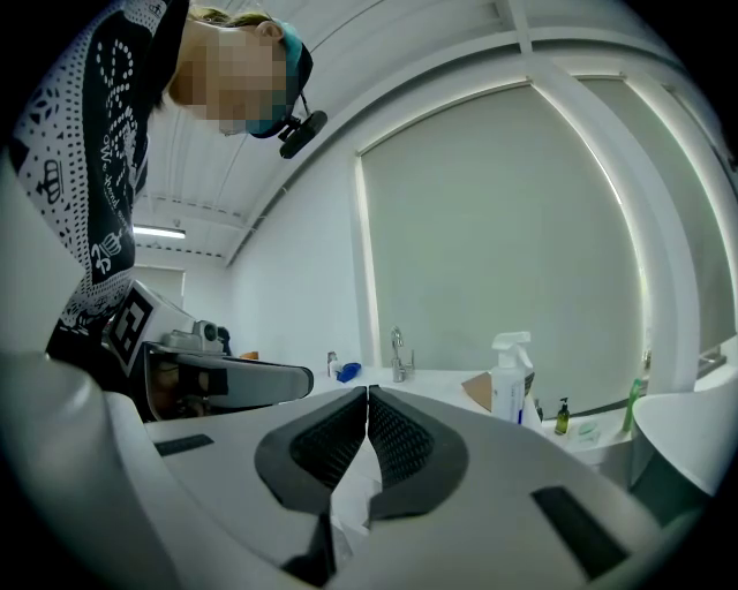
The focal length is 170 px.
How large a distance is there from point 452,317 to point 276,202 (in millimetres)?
2385

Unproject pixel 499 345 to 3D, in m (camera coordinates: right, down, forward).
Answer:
(0.235, 0.081, 0.262)

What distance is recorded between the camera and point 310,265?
51.53 inches

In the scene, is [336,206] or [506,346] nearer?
[506,346]

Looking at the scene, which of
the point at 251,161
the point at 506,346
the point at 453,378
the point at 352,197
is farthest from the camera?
the point at 251,161

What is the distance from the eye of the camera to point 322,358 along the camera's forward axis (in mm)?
1168

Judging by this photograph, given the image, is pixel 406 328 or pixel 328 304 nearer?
pixel 406 328

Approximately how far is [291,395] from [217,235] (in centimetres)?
388.7

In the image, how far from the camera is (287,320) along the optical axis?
58.63 inches

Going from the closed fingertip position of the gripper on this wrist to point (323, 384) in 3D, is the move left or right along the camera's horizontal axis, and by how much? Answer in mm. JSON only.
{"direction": "left", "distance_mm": 231}

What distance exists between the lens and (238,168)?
1422mm

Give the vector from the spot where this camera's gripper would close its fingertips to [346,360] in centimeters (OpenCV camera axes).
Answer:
(-13.2, 31.9, 92.3)

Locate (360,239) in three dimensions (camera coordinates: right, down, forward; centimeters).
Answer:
(-5.9, -41.0, 112.5)

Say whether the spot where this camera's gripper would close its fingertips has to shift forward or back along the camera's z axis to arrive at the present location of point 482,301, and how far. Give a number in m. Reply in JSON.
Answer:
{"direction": "forward", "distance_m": 0.656}

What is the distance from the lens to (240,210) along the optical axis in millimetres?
2116

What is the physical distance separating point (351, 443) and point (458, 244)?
97.3 centimetres

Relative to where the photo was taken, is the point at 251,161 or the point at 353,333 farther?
the point at 251,161

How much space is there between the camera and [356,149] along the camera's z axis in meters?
1.253

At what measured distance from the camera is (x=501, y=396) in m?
0.234

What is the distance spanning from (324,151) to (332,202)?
2.444 ft

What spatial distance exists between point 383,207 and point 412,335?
0.882m

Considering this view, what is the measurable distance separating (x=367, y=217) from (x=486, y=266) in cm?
86.9

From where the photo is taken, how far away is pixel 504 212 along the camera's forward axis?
692 millimetres

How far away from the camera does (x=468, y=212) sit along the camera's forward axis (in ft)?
2.632

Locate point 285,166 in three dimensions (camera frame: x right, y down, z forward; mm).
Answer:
(-906, -1449, 1492)

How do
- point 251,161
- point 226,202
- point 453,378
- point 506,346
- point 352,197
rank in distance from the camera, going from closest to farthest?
point 506,346 < point 453,378 < point 352,197 < point 251,161 < point 226,202

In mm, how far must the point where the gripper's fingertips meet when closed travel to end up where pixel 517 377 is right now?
288
